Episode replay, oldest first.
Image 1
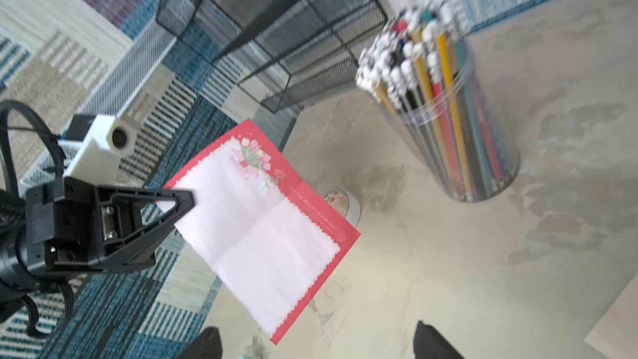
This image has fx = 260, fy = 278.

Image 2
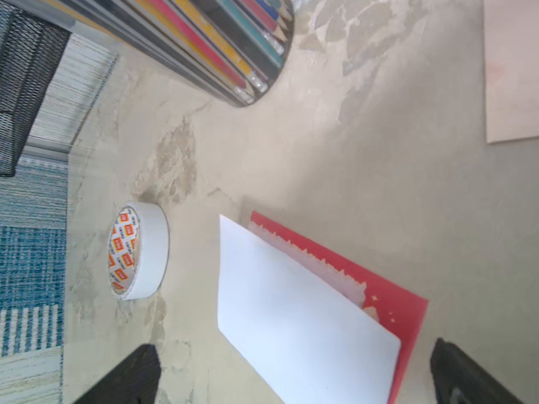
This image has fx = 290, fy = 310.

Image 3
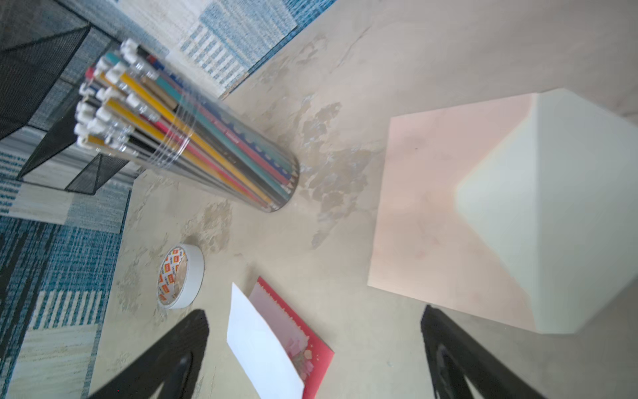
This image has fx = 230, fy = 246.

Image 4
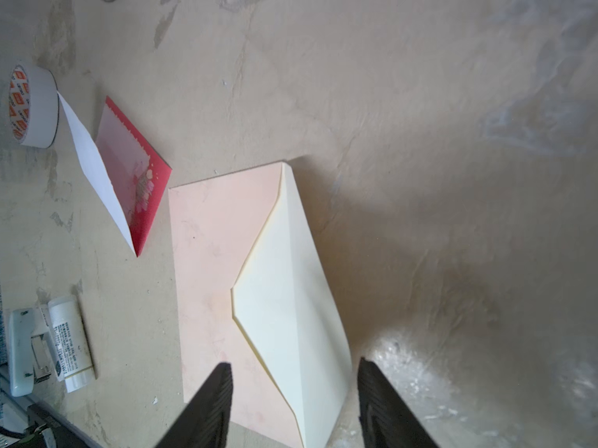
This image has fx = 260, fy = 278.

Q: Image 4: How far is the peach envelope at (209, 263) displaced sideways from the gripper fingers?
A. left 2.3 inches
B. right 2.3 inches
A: A
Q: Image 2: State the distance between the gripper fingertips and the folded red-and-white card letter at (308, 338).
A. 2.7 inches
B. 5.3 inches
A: A
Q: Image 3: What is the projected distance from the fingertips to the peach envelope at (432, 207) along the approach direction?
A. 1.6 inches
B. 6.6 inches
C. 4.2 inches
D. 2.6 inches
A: C
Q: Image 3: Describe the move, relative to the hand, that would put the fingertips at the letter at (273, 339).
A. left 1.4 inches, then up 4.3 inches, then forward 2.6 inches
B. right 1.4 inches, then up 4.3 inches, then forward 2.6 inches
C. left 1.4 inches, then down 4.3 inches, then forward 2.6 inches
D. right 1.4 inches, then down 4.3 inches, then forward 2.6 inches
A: C
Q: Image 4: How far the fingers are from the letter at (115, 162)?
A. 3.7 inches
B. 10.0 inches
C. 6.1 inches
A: B
